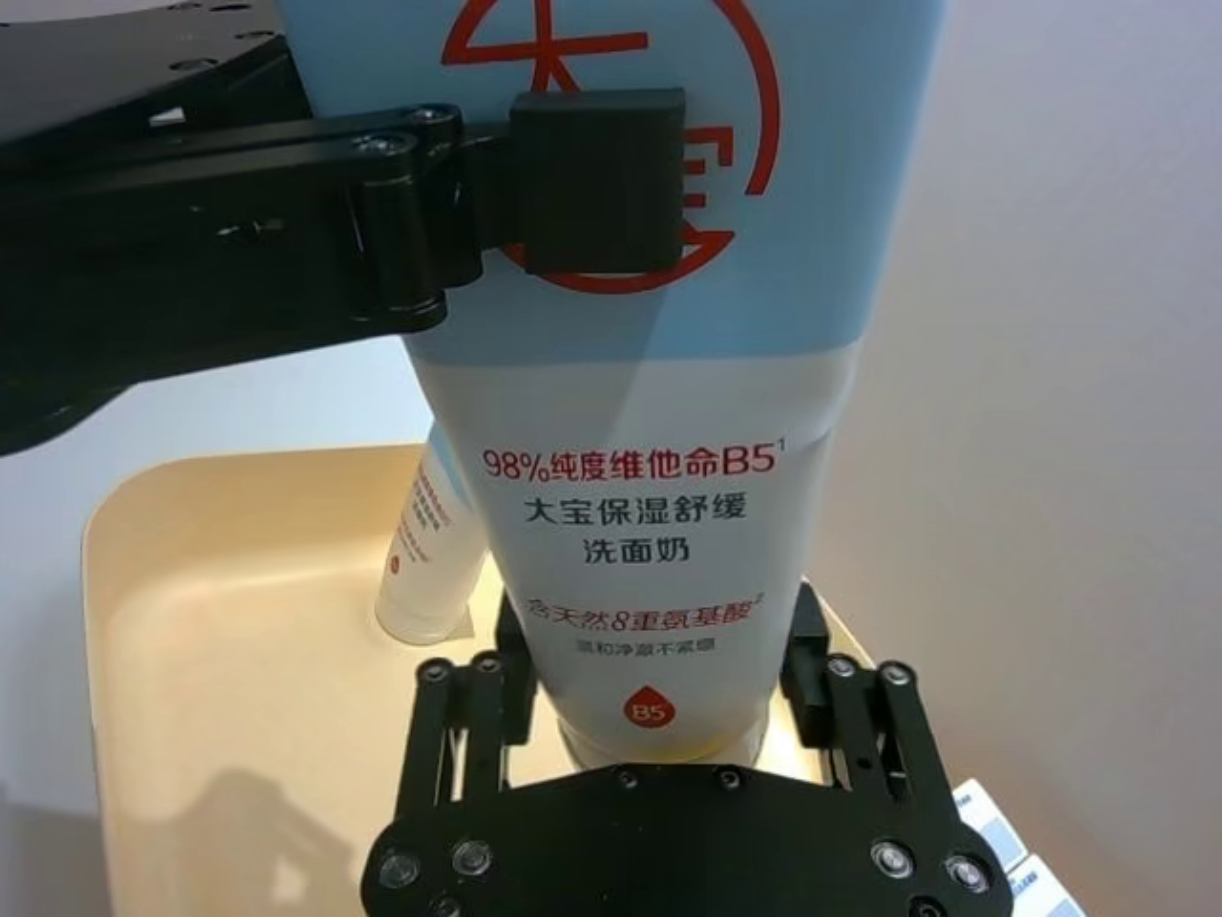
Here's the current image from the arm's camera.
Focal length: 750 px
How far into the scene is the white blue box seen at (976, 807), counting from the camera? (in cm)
32.0 cm
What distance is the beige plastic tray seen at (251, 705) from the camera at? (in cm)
34.8 cm
